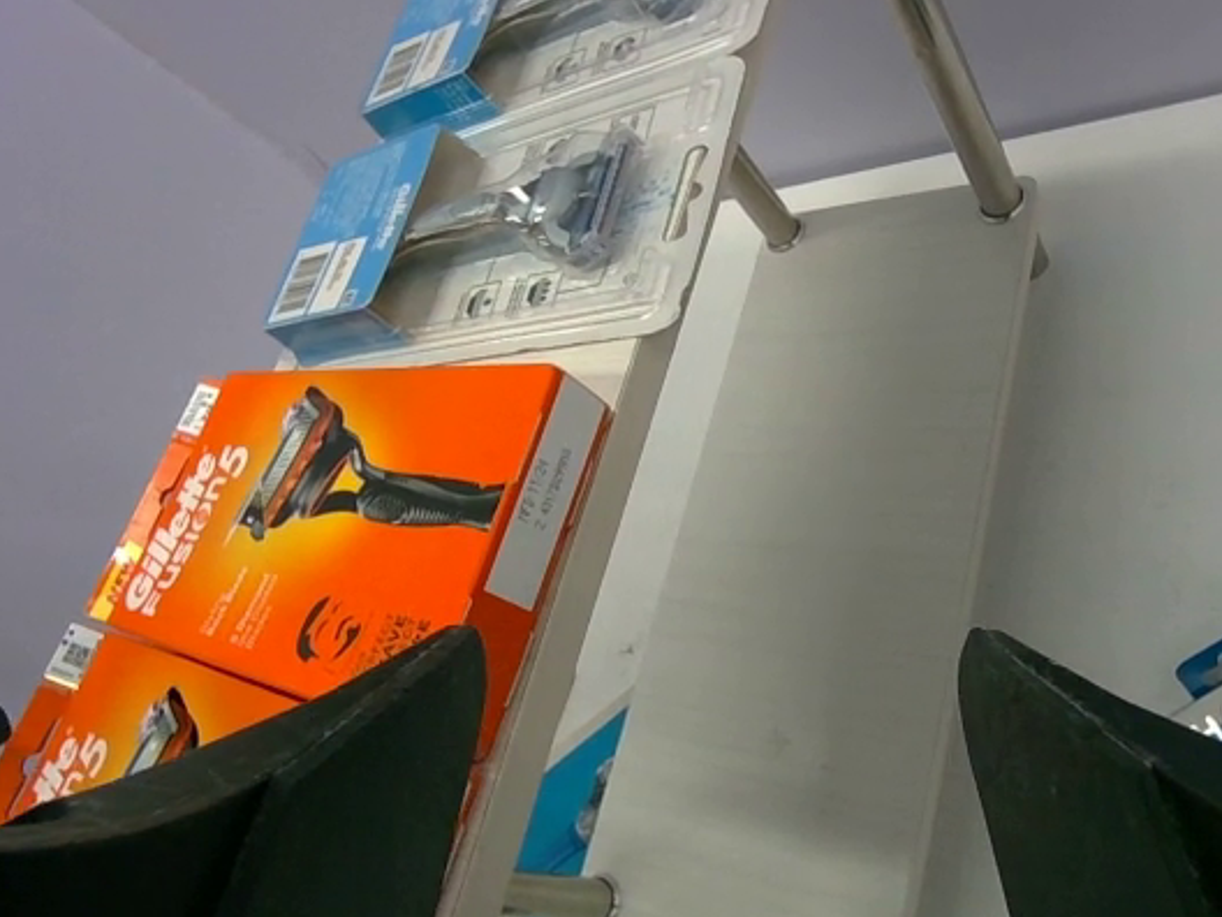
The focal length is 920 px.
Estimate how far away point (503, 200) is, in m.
0.303
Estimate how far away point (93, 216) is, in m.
0.770
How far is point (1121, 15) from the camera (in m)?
0.559
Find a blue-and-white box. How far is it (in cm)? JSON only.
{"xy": [427, 84], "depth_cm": 35.4}
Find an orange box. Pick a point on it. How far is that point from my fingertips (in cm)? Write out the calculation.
Where the fingertips would meet: pixel (704, 631), depth: about 14.9 cm
Orange box: pixel (348, 512), depth: about 26.1 cm
Forward = object depth - fingertip depth = 26.1 - 14.9 = 11.2 cm
Right of the fingertips: about -10.5 cm
Down from the fingertips: about -2.0 cm
Total distance = sqrt(forward^2 + right^2 + down^2) = sqrt(11.2^2 + (-10.5)^2 + (-2.0)^2) = 15.5 cm
